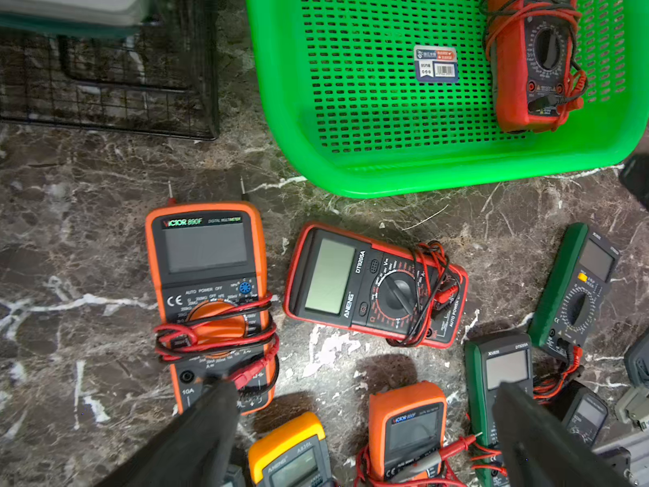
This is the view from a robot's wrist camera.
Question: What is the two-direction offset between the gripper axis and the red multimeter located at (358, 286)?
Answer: Left 0.006 metres, down 0.063 metres.

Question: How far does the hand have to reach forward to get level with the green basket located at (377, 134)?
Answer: 0.238 metres.

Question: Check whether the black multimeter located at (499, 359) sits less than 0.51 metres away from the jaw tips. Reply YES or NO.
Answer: YES.

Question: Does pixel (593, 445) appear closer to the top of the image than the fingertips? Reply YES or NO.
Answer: NO.

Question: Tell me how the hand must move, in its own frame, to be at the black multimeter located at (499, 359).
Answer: Right 0.162 metres, down 0.177 metres, forward 0.171 metres.

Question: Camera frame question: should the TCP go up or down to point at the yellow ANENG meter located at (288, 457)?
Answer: Down.

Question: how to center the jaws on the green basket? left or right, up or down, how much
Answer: Right 0.013 metres, up 0.054 metres.

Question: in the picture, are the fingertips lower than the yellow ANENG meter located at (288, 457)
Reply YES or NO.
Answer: NO.

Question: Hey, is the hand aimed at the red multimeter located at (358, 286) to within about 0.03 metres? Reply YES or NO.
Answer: NO.

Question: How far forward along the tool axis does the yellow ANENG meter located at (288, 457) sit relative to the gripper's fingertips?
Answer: 0.074 metres.

